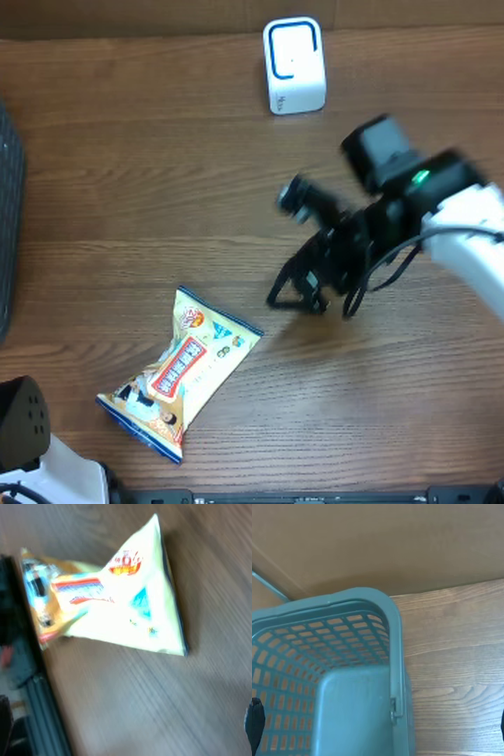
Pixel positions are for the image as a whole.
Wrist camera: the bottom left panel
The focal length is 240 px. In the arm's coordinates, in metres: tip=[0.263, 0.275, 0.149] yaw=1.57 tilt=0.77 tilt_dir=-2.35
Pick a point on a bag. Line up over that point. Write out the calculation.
Bag: pixel (115, 599)
Where the gripper would land: (226, 669)
Offset right in the picture ≈ -0.109 m
Offset up in the picture ≈ 0.073 m
Picture right, in the arm's axes = (cos(yaw), sin(yaw)) = (cos(1.57), sin(1.57)) = (0.001, 1.000)
Picture up, in the arm's axes = (-sin(yaw), cos(yaw)) = (-1.000, 0.001)
Move = offset right * picture right + offset up * picture up = -0.109 * (0.001, 1.000) + 0.073 * (-1.000, 0.001) = (-0.073, -0.109) m
Goal = tip + move = (0.263, 0.275) + (-0.073, -0.109) = (0.190, 0.166) m
Length of the move = sqrt((-0.073)^2 + (-0.109)^2) = 0.131 m
Already lined up (within 0.02 m)? 0.131 >= 0.02, so no
